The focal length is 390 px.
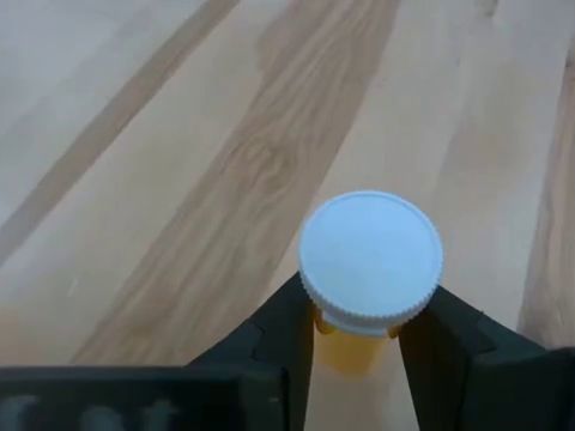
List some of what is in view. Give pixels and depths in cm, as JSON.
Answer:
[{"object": "white-capped bottle", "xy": [369, 266], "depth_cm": 6.8}]

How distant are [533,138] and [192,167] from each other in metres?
0.160

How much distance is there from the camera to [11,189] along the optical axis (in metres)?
0.163

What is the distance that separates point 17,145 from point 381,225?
0.172 meters

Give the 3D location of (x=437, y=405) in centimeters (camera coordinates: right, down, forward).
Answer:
(2.8, 3.5, 6.8)

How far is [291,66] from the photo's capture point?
0.660 feet

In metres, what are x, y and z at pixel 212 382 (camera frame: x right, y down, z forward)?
(-0.007, 0.015, 0.035)

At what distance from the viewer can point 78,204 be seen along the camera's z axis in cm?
16.0

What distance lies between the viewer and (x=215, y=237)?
0.152 meters

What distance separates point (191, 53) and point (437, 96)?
129 millimetres

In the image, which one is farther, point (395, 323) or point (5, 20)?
point (5, 20)

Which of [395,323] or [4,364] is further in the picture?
[4,364]

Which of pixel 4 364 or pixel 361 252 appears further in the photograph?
pixel 4 364

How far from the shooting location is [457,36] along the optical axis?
21.5cm

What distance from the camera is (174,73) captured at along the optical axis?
197 millimetres

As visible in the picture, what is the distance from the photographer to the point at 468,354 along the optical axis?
0.058 m

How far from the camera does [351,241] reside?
71 millimetres

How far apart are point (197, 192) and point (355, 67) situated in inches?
4.20
